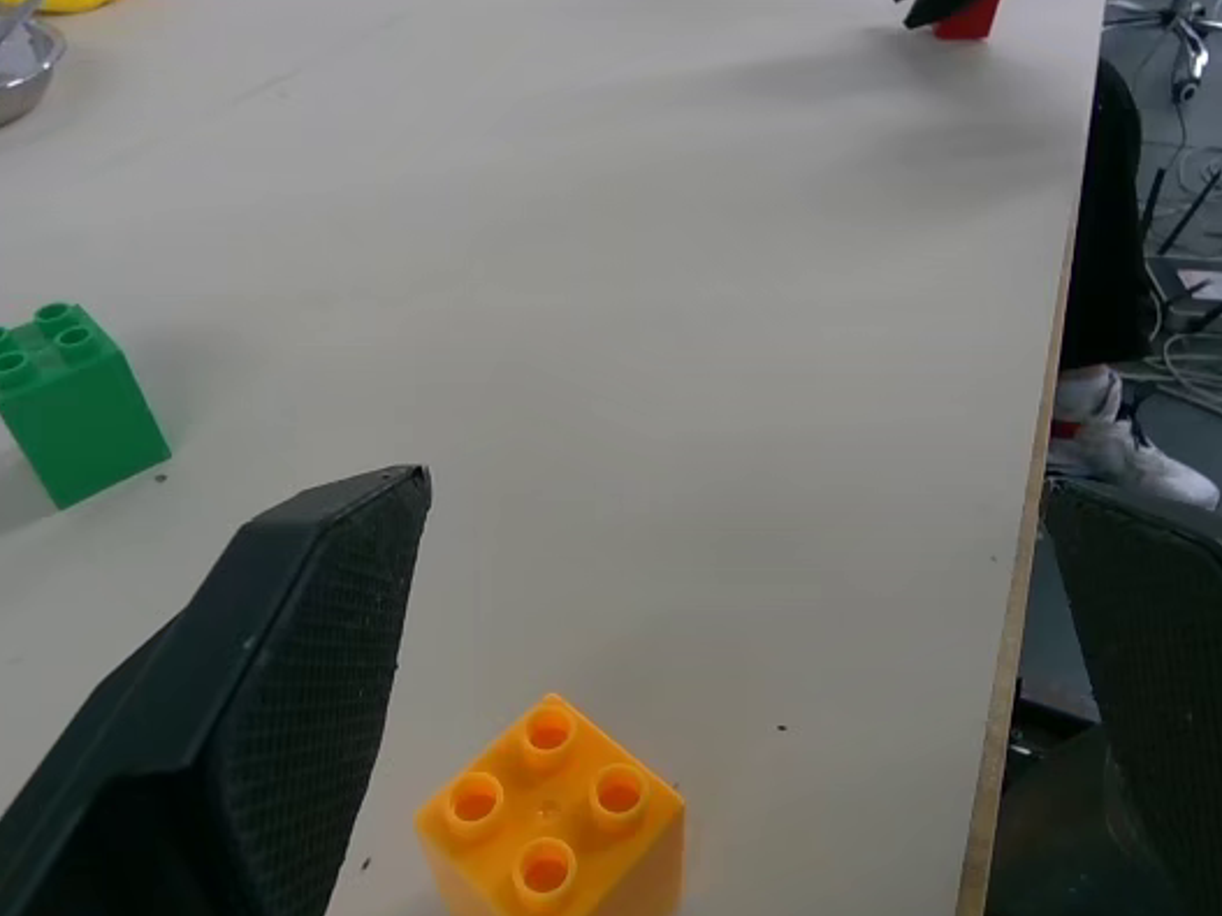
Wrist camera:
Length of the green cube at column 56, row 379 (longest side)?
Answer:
Approx. 4.7 centimetres
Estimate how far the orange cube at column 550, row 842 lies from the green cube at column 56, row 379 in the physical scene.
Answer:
Approx. 17.9 centimetres
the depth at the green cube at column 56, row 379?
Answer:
Approx. 22.4 centimetres
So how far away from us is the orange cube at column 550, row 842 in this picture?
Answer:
Approx. 13.3 centimetres
